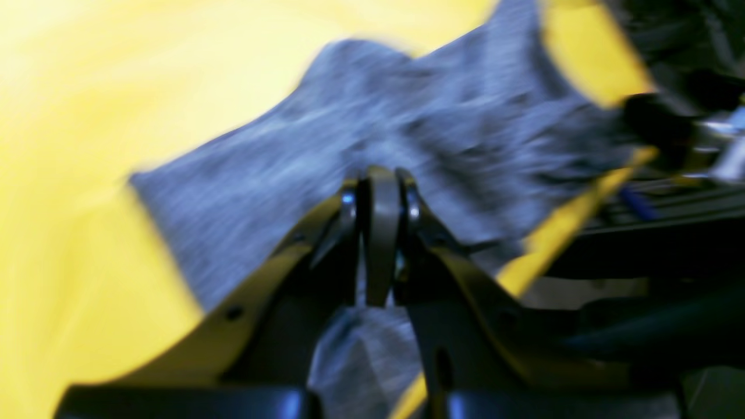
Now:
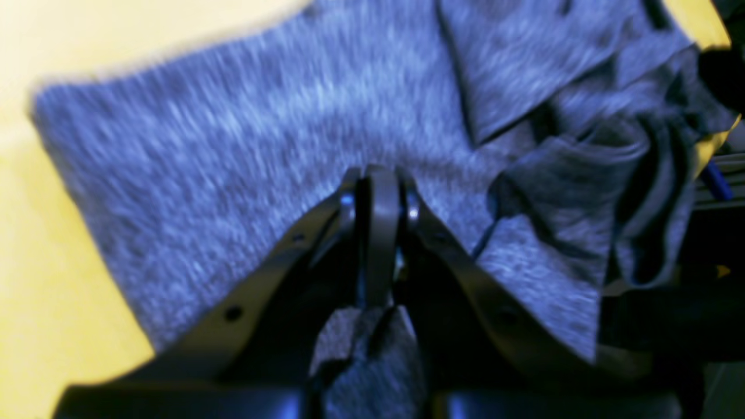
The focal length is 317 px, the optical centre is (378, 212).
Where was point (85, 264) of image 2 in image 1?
[154, 277]
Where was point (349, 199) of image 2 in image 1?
on the gripper
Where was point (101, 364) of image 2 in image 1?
[164, 346]
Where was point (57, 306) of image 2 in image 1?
[136, 307]
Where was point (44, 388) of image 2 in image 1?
[127, 363]
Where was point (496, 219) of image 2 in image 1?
hidden
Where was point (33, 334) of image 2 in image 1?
[120, 325]
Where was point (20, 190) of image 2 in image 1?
[112, 228]
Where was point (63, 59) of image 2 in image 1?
[141, 140]
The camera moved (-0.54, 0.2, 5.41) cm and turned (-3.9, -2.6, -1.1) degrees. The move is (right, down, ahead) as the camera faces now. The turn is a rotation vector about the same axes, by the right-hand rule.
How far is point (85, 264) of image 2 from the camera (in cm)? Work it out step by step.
Match in image 1: (154, 277)
Lens distortion: small
Corrected for the turn = (154, 277) rotated by (3.9, 2.6, 1.1) degrees = (176, 249)
Parallax in x = 176 - 85 = 91 px
Pixels from centre = 176 - 378 = -202 px
Depth = (focal length · move right - pixels from centre · move ahead) / parallax = (317 · (-0.54) - (-202) · 5.41) / 91 = (-171.18 - (-1092.82)) / 91 = 921.64 / 91 = 10.1 cm
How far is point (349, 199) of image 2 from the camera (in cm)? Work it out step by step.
Match in image 1: it moves with the camera, so can't triangulate
Estimated depth ≈ 9.4 cm
